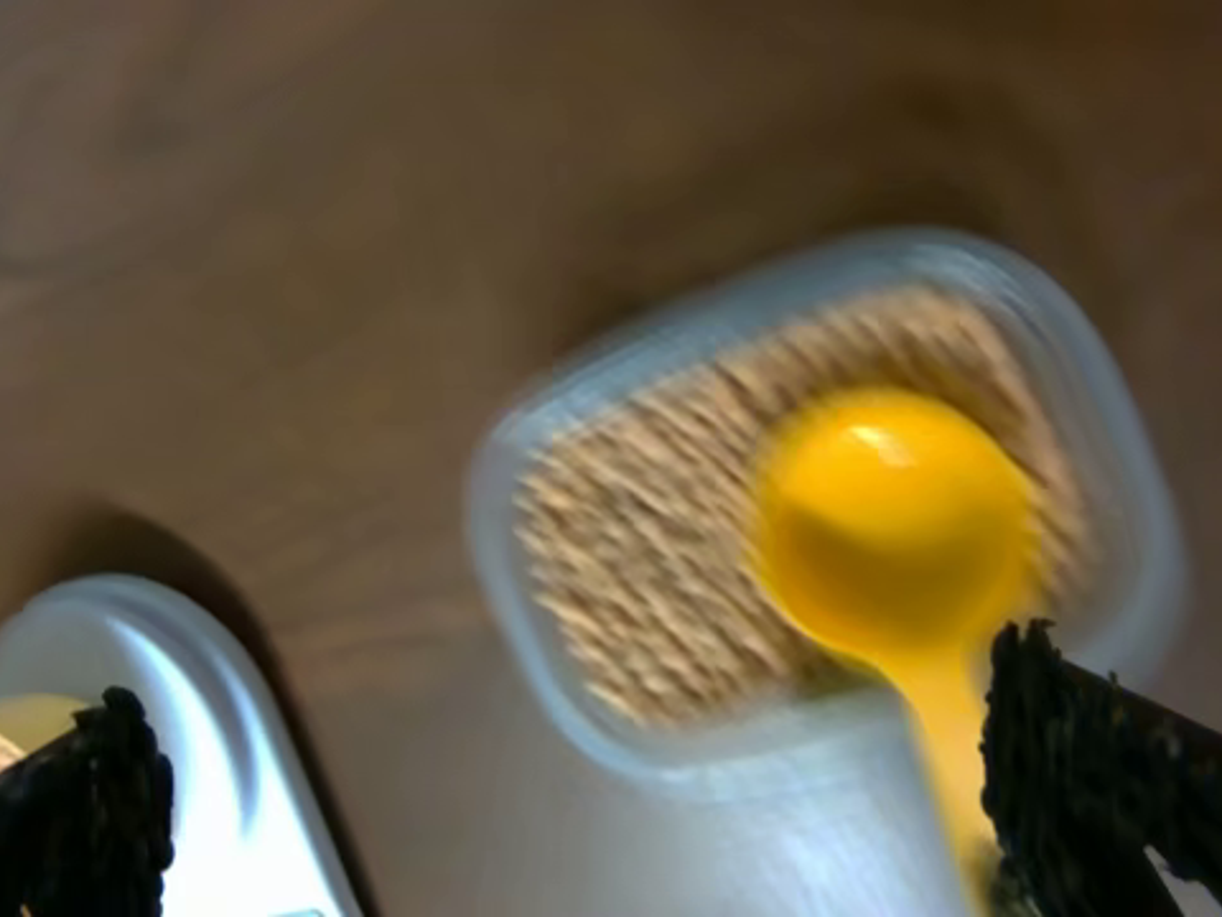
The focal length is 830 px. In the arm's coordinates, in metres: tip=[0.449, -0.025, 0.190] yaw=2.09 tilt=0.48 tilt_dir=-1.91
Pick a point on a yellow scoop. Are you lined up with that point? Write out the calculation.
Yellow scoop: at (894, 497)
Where the gripper would land: (713, 541)
Offset right in the image ~ 0.047 m
Offset up in the image ~ 0.016 m
Image right, in the arm's axes = (cos(yaw), sin(yaw)) = (cos(2.09), sin(2.09)) = (-0.496, 0.868)
Image up, in the arm's axes = (-sin(yaw), cos(yaw)) = (-0.868, -0.496)
Move = offset right * image right + offset up * image up = 0.047 * (-0.496, 0.868) + 0.016 * (-0.868, -0.496) = (-0.037, 0.033) m
New position = tip + move = (0.449, -0.025) + (-0.037, 0.033) = (0.412, 0.008) m
Length of the move = sqrt((-0.037)**2 + 0.033**2) = 0.050 m
Lined up (within 0.02 m)? 0.050 >= 0.02, so no
